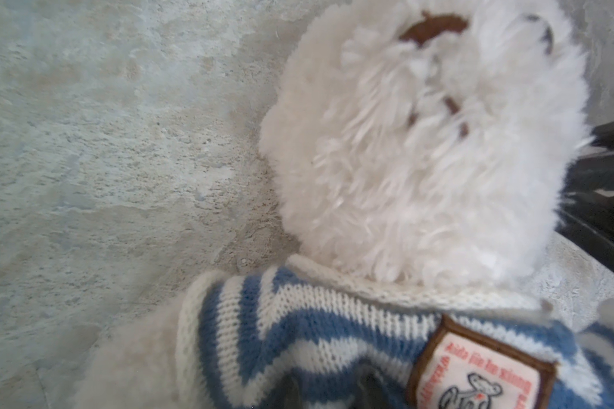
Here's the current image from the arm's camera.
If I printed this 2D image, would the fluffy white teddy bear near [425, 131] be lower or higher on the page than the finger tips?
Higher
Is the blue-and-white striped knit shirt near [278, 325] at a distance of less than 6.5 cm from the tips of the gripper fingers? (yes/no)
Yes
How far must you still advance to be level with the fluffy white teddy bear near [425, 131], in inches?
0.7 in
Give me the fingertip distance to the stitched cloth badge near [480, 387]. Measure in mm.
46 mm
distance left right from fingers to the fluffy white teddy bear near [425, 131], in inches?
1.1 in right
